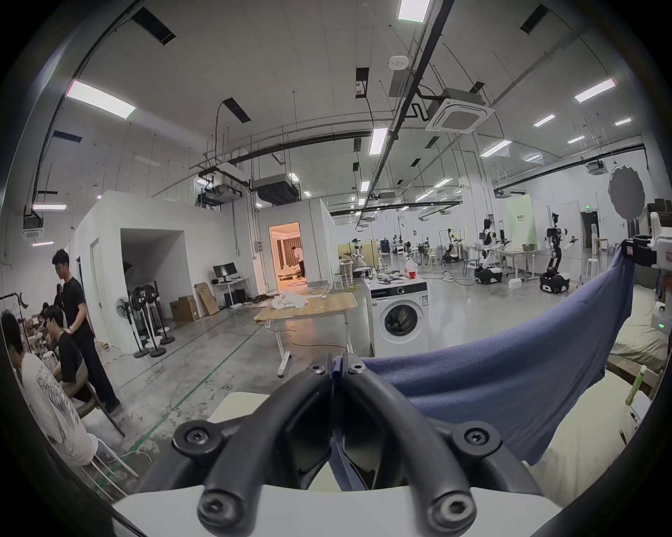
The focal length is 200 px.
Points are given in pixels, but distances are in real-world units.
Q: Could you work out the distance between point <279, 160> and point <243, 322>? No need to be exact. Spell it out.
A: Twenty-one feet
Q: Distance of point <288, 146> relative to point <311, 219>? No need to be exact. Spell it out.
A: Ten feet
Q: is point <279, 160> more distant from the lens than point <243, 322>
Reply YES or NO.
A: YES
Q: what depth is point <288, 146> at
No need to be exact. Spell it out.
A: Twelve feet
